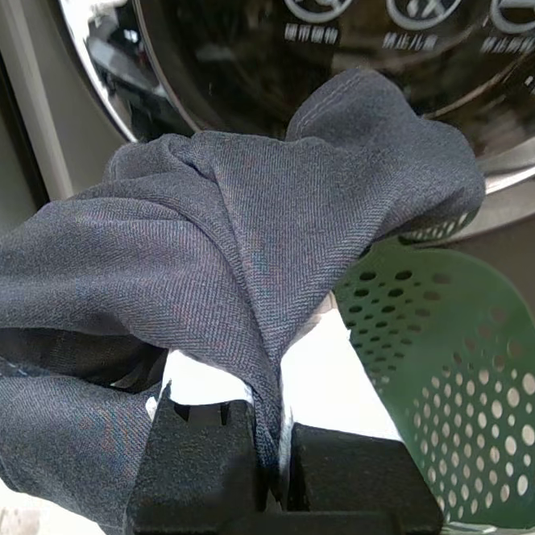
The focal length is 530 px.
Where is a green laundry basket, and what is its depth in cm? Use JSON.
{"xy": [460, 368], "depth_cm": 60.3}
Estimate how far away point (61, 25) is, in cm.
40.5
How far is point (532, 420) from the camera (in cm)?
49.3
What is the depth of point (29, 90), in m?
0.471
